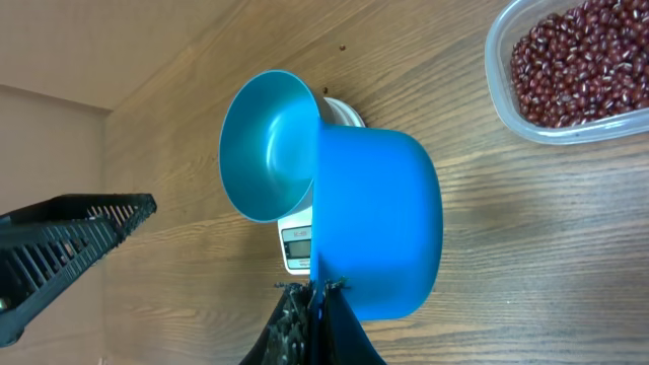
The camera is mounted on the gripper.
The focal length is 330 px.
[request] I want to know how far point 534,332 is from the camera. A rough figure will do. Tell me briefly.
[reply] Looks like 0.28 meters.
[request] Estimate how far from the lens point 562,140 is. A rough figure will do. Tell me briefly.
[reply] About 0.22 meters.
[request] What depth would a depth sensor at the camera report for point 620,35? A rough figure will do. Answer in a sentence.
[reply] The depth is 0.23 meters.
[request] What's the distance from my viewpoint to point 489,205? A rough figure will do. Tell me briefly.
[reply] Depth: 0.31 meters.
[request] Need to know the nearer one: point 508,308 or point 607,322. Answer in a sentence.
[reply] Point 607,322 is nearer the lens.
